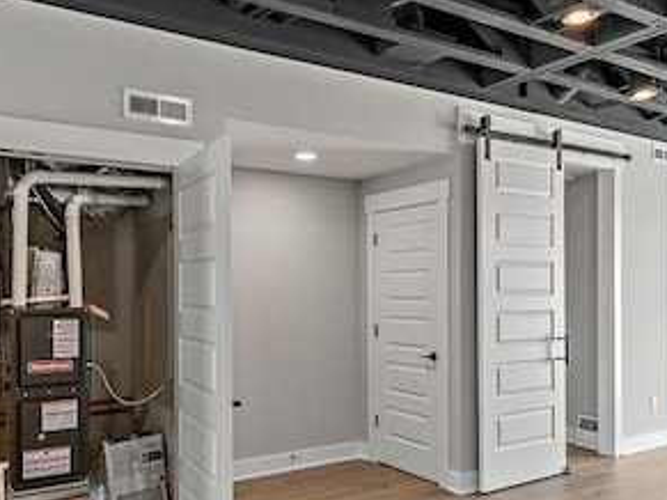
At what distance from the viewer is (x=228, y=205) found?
263cm

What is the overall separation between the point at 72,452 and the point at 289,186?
2.77m

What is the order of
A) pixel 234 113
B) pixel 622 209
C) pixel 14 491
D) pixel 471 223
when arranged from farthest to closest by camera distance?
1. pixel 622 209
2. pixel 471 223
3. pixel 234 113
4. pixel 14 491

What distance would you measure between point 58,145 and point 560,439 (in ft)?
13.5

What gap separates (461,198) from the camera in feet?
15.6

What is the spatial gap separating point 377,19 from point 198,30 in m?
0.93

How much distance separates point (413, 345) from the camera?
16.5 ft

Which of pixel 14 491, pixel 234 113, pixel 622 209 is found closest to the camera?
pixel 14 491

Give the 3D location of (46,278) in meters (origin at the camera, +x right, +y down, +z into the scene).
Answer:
(-1.57, 0.16, 3.47)

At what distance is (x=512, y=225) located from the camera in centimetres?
492

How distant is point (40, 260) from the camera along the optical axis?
3.47 m

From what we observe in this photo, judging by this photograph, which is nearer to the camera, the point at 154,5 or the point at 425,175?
the point at 154,5

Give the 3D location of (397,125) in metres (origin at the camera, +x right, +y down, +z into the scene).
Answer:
(0.40, -0.79, 4.44)

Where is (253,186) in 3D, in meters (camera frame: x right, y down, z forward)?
(-0.64, -0.46, 5.12)

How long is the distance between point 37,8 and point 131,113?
601mm

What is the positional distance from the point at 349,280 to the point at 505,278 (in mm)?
1335

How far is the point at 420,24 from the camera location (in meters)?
3.95

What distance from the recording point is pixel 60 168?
3.65 metres

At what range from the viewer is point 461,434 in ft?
15.2

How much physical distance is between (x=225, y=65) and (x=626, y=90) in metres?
2.99

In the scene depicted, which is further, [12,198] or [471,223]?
[471,223]

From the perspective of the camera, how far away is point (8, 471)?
10.1ft

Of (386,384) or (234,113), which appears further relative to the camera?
(386,384)
